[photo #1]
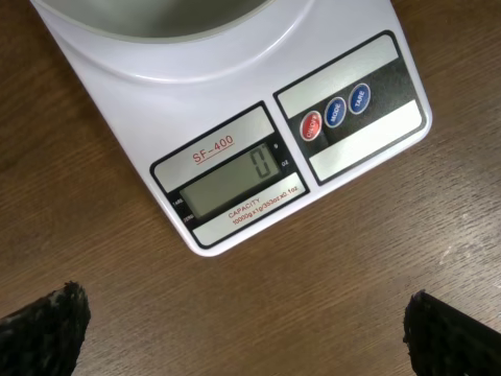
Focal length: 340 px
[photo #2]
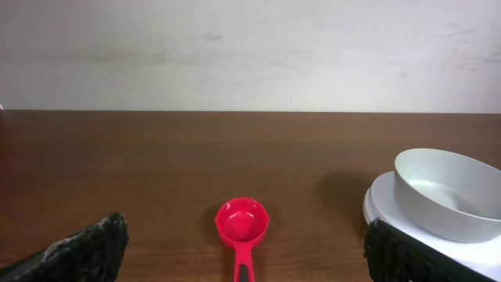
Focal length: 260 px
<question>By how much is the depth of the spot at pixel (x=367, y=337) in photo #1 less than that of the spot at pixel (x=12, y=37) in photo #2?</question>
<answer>31.6 cm</answer>
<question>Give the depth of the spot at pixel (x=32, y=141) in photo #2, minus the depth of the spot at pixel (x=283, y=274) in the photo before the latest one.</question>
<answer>26.7 cm</answer>
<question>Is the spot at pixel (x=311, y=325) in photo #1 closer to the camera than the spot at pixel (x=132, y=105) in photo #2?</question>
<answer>Yes</answer>
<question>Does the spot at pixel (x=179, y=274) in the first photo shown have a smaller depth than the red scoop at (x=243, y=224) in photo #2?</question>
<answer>Yes</answer>
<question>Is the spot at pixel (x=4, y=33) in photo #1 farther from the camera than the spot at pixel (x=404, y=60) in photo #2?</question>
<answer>No</answer>
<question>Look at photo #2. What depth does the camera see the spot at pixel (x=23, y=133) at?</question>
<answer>50.0 cm</answer>
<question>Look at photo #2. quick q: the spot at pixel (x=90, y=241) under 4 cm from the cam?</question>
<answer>No</answer>
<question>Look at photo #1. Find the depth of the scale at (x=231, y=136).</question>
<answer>17.4 cm</answer>
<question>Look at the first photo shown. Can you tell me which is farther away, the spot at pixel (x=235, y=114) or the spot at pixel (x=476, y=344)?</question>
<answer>The spot at pixel (x=235, y=114)</answer>
